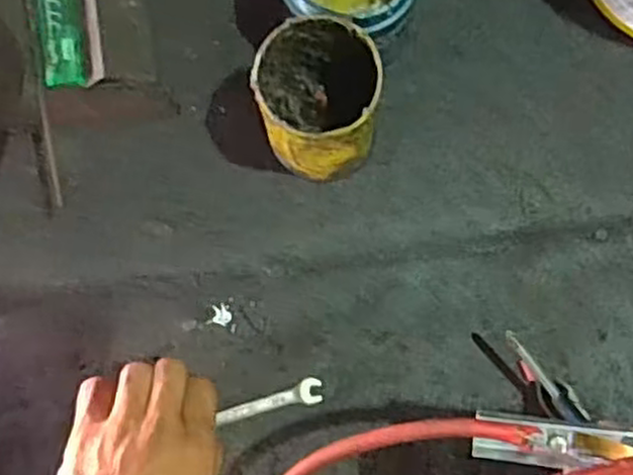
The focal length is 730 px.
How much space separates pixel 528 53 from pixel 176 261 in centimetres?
30.4

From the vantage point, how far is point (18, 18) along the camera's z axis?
19.31 inches

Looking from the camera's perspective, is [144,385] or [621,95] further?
[621,95]

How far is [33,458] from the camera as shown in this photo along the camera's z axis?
0.546 m

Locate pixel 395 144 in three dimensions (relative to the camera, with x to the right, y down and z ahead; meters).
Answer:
(0.060, -0.069, 0.541)

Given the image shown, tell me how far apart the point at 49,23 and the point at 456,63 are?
27.7cm

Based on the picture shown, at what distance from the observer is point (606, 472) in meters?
0.322

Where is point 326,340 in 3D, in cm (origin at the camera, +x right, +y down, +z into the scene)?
(0.8, 7.4, 52.4)

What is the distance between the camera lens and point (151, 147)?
0.532 metres

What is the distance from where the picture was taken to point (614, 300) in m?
0.526

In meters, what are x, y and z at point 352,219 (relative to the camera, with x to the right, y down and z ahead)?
(0.028, -0.012, 0.534)

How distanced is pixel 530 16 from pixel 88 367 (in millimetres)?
412

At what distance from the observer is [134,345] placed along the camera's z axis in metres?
0.531

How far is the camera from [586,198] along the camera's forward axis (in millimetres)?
536

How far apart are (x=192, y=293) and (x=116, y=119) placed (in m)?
0.130

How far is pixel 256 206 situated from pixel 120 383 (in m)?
0.152

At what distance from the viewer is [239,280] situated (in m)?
0.532

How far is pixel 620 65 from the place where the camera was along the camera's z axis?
549mm

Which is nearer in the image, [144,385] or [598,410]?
[144,385]
